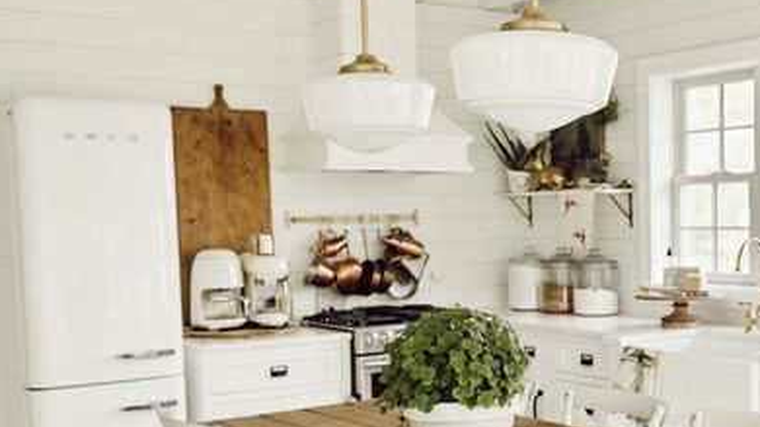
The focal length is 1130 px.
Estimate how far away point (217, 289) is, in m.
5.293
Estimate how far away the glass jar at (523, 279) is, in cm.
623.4
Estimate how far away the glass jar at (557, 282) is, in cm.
616.0
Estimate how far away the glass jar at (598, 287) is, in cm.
598.8
